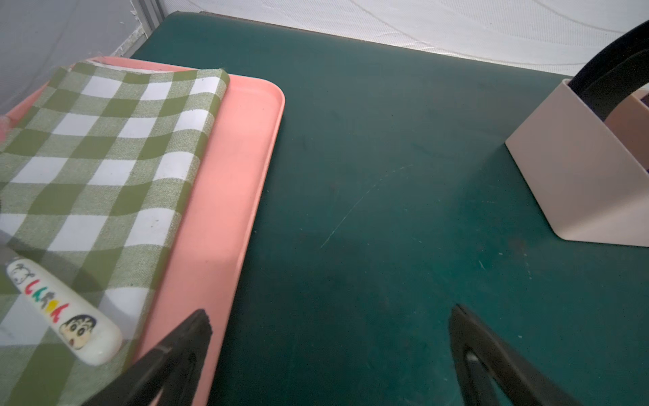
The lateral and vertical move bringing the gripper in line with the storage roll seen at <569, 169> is 19.7 cm to the right and 2.6 cm up.
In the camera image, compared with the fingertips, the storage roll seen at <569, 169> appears higher.
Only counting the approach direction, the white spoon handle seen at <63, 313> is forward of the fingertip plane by 1.3 cm.
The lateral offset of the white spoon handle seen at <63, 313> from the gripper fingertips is 12.7 cm to the left.
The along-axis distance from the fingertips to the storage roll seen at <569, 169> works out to 10.9 cm.
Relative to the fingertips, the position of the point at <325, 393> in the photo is lower.
